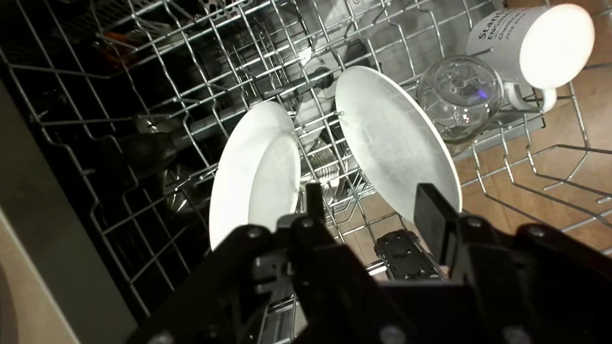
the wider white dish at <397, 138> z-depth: 36 cm
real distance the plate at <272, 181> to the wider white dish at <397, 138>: 14 cm
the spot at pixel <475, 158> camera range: 48 cm
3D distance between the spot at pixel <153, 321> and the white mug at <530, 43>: 40 cm
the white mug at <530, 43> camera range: 34 cm
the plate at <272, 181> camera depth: 36 cm
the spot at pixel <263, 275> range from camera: 12 cm
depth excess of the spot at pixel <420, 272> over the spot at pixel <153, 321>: 30 cm
